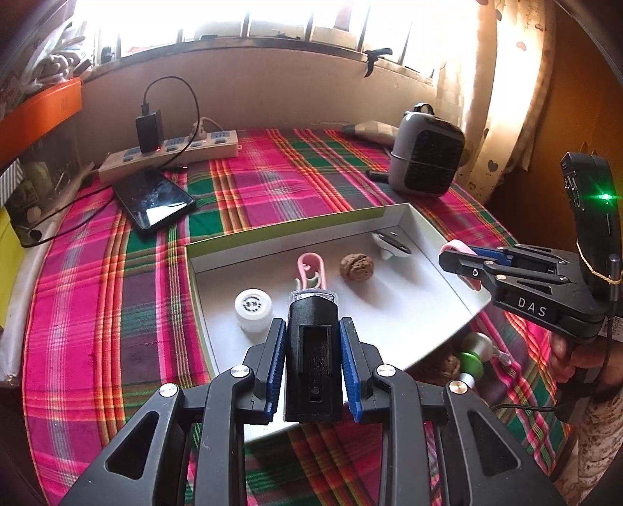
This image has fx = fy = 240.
Do you think the white cylindrical cap located at column 254, row 304 or the power strip is closer to the camera?
[A] the white cylindrical cap [B] the power strip
Answer:
A
If you stretched a string from the power strip located at column 221, row 144 straight to the white cylindrical cap located at column 254, row 304, how long would it be?
[A] 29cm [B] 15cm
Answer:
A
Does the white cylindrical cap located at column 254, row 304 stretch wider than 6cm?
[A] Yes [B] No
Answer:
B
